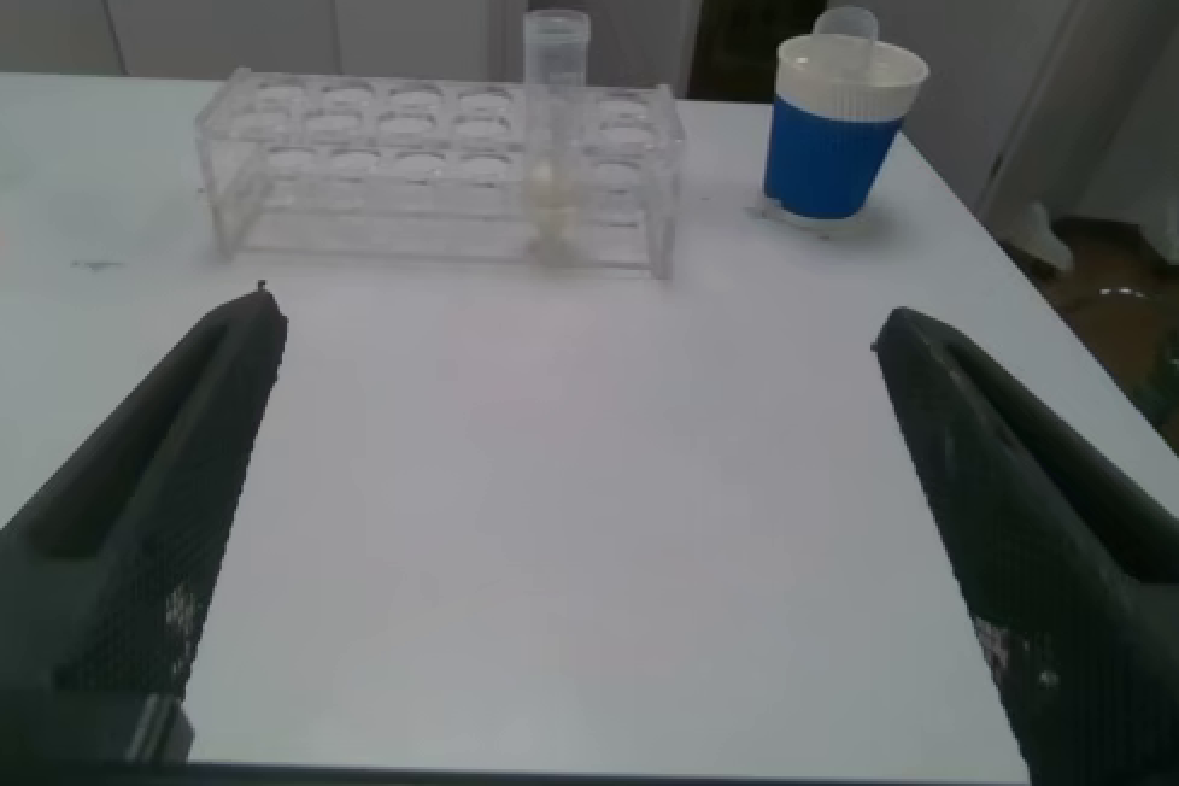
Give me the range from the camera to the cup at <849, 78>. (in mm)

408 millimetres.

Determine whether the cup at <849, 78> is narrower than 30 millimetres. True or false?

False.

